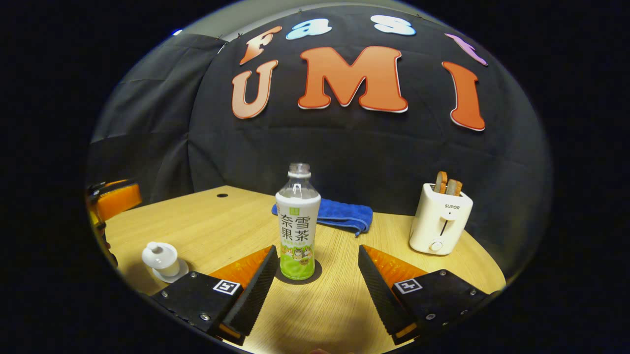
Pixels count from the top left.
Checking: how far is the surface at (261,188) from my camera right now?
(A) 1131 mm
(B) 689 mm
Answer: B
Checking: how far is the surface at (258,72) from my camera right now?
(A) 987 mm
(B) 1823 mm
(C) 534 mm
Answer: C
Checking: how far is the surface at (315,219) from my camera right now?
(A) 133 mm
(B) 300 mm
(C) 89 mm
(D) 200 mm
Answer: D
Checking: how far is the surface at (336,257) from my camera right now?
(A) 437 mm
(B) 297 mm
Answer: B
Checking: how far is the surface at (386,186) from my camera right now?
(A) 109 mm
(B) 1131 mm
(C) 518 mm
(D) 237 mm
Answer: C
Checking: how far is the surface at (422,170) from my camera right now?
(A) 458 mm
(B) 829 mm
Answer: A
